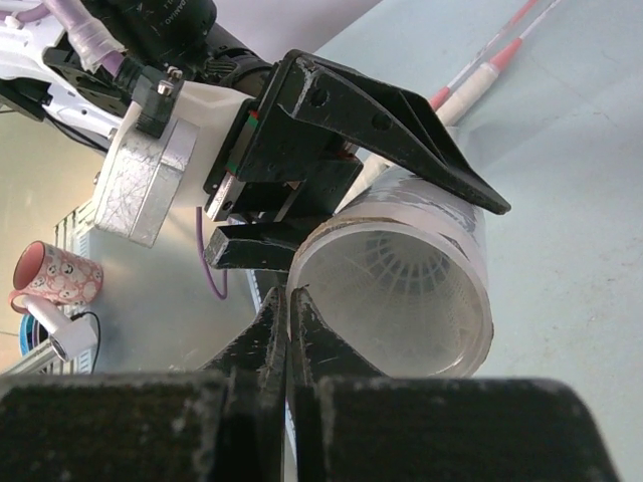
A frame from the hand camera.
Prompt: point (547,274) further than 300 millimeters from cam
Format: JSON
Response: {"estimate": true}

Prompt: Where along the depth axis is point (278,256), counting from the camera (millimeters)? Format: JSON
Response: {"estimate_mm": 222}

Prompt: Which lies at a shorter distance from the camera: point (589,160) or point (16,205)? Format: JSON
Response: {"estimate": "point (589,160)"}

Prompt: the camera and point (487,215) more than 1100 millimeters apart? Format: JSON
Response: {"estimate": false}

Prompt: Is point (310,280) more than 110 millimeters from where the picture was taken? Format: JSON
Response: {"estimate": true}

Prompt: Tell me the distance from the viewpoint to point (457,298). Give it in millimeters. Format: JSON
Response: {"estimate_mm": 154}

